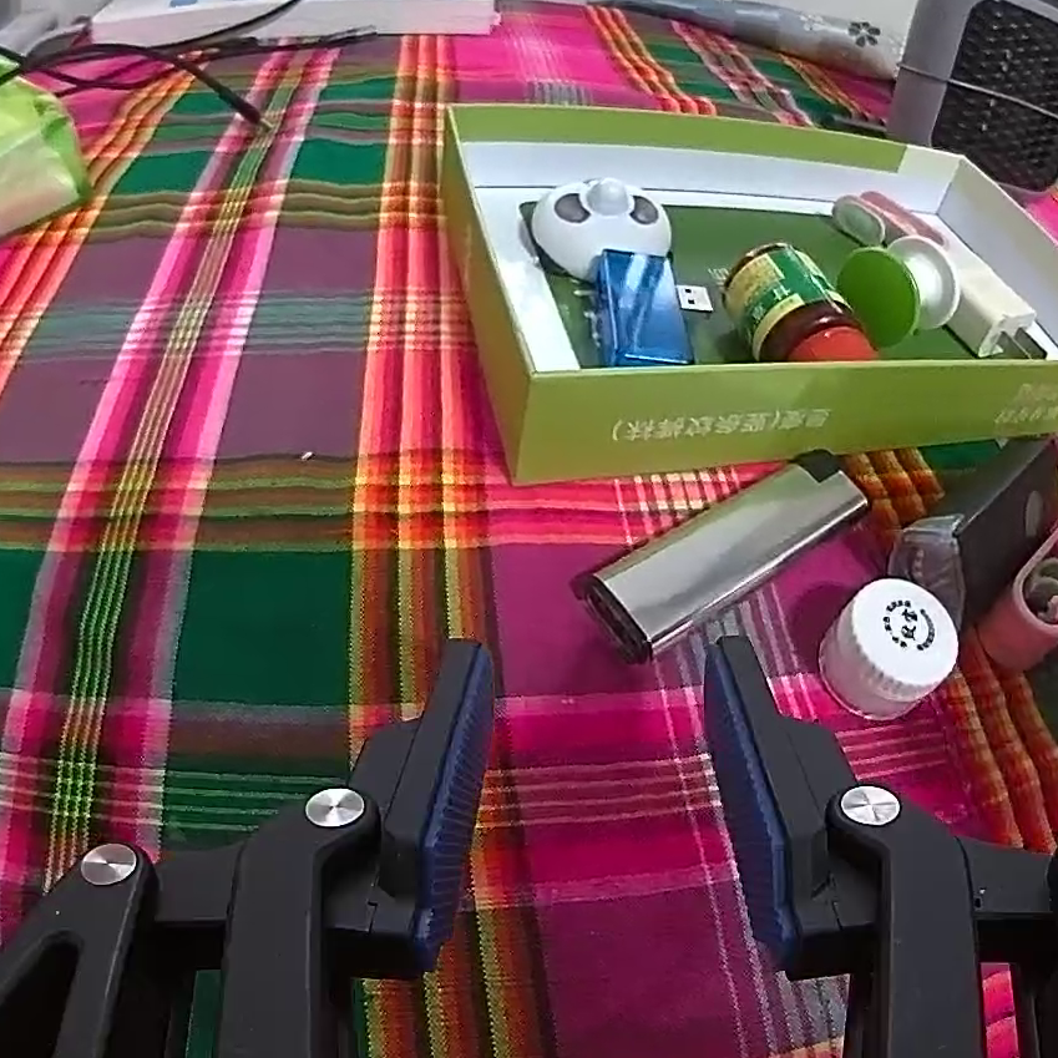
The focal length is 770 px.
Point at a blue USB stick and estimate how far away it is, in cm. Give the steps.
Pixel: (639, 320)
Opposite edges: (597, 310), (678, 305)
Apparent span = sqrt((678 - 597)^2 + (310 - 305)^2) = 81 px
Actual span ≈ 2.3 cm
Depth = focal length * actual span / apparent span = 770 * 2.3 / 81 = 21.9 cm
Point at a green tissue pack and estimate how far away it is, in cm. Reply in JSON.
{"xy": [3, 168], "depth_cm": 19.5}
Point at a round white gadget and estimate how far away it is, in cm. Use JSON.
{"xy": [583, 219], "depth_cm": 23.1}
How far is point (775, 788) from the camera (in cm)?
8.1
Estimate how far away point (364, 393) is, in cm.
19.3
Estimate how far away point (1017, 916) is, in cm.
6.1
